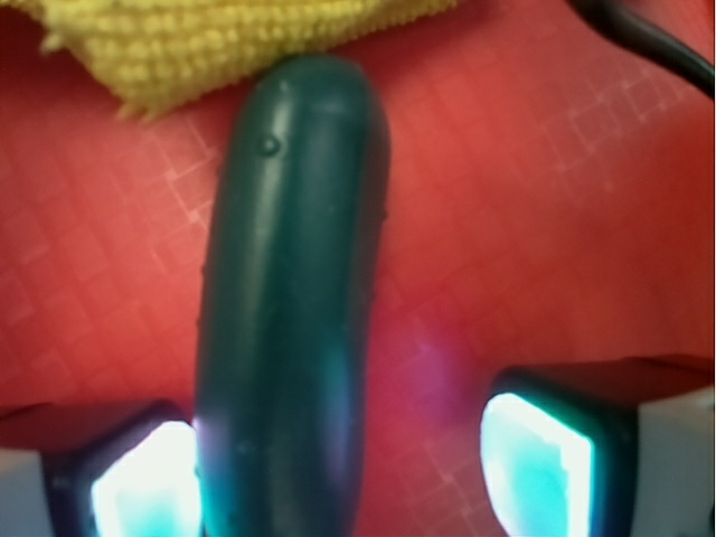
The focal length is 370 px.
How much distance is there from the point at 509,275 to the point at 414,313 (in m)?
0.023

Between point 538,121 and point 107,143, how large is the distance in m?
0.090

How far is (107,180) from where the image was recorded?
0.230ft

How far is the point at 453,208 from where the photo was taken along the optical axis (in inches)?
3.03

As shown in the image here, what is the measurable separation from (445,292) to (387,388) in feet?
0.078

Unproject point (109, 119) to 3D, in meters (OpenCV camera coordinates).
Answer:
(-0.045, -0.031, 0.069)

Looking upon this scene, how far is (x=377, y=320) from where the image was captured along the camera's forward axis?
7.6 centimetres

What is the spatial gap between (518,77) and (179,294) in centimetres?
8.5

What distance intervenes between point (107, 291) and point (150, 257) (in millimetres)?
11

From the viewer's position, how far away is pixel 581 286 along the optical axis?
0.264ft

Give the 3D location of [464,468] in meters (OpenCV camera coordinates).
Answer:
(0.028, 0.043, 0.080)

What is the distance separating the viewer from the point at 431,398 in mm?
78

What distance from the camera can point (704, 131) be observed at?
3.21 inches

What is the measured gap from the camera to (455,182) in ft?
0.251

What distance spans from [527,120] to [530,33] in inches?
0.79

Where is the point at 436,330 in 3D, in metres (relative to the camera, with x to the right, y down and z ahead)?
(0.020, 0.012, 0.078)

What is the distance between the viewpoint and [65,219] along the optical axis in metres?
0.070

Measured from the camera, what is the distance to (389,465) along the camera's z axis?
7.8 centimetres
